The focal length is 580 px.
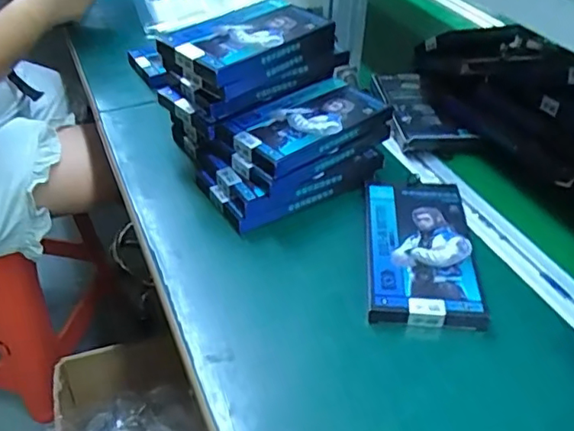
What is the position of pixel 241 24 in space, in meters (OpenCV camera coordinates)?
(-0.048, -0.200, 0.606)

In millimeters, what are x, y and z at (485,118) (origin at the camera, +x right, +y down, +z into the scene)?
(236, -116, 688)

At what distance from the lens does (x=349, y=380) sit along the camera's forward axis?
436mm

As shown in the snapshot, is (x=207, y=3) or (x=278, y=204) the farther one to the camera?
(x=207, y=3)

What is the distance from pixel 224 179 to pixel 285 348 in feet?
0.623

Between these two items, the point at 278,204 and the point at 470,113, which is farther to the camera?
the point at 470,113

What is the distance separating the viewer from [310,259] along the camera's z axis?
52.3 centimetres

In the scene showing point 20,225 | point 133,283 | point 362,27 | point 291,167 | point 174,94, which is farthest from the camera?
point 133,283

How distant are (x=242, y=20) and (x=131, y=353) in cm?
55.0

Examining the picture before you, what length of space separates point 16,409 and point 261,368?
983mm

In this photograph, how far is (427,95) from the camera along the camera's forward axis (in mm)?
731

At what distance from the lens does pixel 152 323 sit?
1318 mm

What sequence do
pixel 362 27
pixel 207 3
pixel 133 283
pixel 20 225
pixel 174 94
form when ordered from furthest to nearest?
pixel 133 283, pixel 207 3, pixel 20 225, pixel 362 27, pixel 174 94

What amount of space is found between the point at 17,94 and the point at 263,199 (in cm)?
65.2

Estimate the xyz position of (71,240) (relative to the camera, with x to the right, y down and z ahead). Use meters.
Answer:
(-0.521, 0.060, 1.390)

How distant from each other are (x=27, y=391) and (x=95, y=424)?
30.9cm

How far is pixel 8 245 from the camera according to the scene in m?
0.891

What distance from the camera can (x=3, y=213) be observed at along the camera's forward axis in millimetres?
894

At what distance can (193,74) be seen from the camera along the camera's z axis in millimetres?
570

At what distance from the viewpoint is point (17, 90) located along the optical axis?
0.981m

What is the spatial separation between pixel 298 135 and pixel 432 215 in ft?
0.494

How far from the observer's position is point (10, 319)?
1.044 meters

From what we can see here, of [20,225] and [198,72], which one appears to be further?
[20,225]
